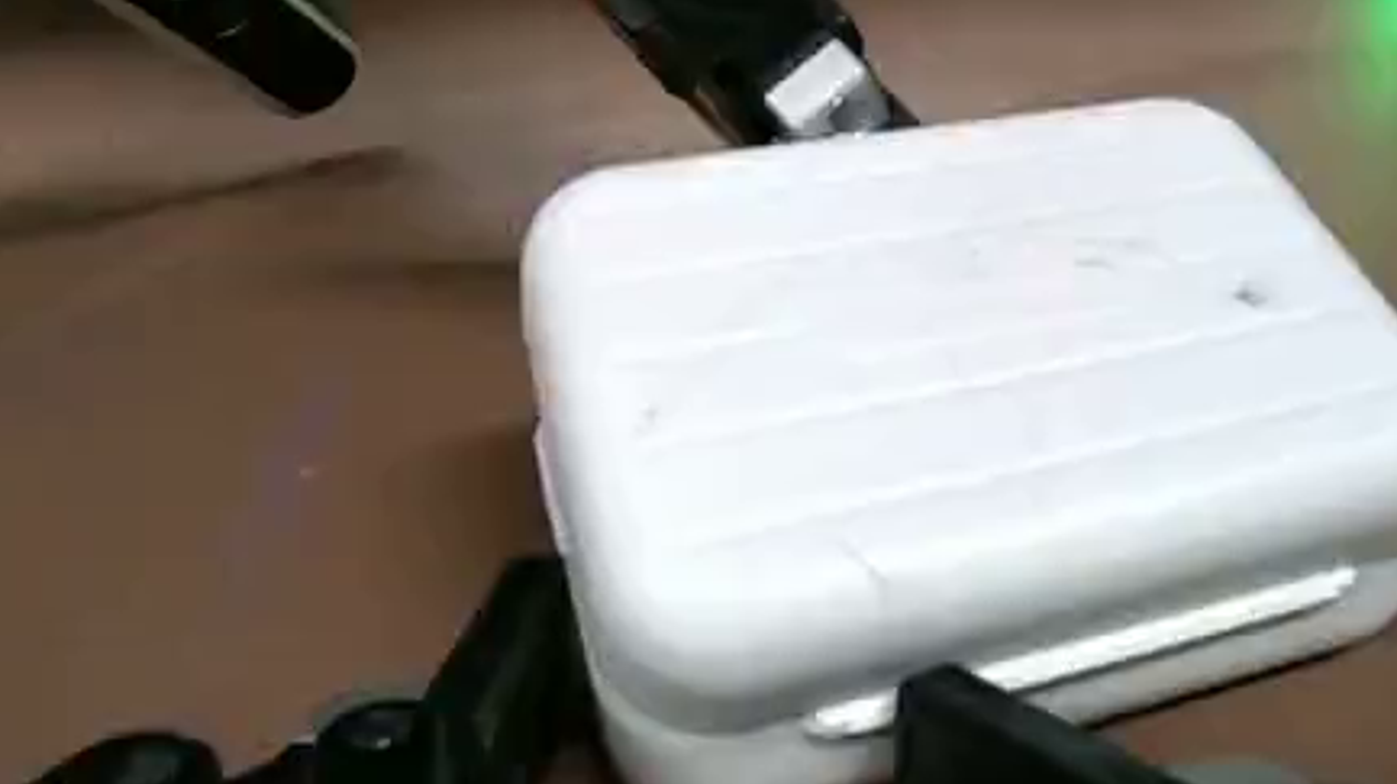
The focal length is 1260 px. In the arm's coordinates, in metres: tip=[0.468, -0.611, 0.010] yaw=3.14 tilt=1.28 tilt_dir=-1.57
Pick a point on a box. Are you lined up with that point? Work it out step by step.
Box: at (1043, 404)
Going straight down, the gripper lands at: (755, 620)
Error right in the picture ~ 0.034 m
Error up in the picture ~ -0.001 m
Picture right, in the arm's axes = (cos(yaw), sin(yaw)) = (cos(3.14), sin(3.14)) = (-1.000, 0.002)
Picture up, in the arm's axes = (-sin(yaw), cos(yaw)) = (-0.002, -1.000)
Move = error right * picture right + error up * picture up = 0.034 * (-1.000, 0.002) + (-0.001) * (-0.002, -1.000) = (-0.034, 0.001) m
Goal = tip + move = (0.468, -0.611) + (-0.034, 0.001) = (0.434, -0.610) m
Distance to move = sqrt((-0.034)**2 + 0.001**2) = 0.034 m
Lined up (within 0.02 m)? 0.034 >= 0.02, so no
